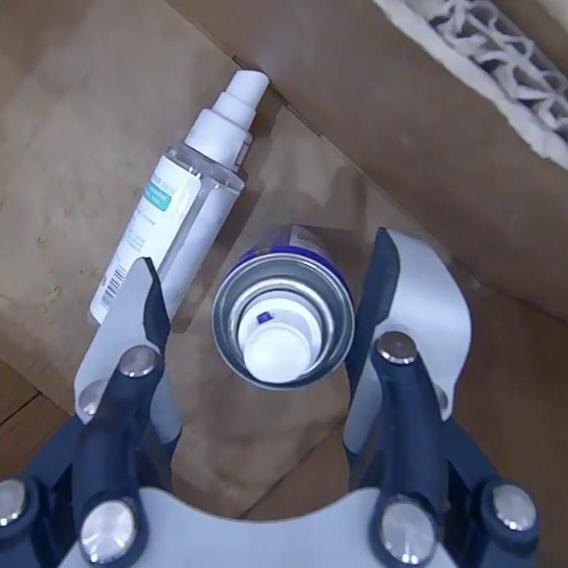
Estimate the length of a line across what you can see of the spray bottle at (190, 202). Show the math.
Real size: about 3.8 cm
Endpoints: (149, 181), (224, 221)
Size in pixels = sqrt((224 - 149)^2 + (221 - 181)^2) = 85 px
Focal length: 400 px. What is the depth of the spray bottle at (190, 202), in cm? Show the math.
Distance from the camera = focal length * real size / size in pixels = 400 * 3.8 / 85 = 17.9 cm
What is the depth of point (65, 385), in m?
0.236
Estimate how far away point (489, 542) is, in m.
0.064
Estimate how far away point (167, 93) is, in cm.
20.6
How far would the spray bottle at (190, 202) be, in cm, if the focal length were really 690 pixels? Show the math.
Distance from the camera = focal length * real size / size in pixels = 690 * 3.8 / 85 = 30.8 cm
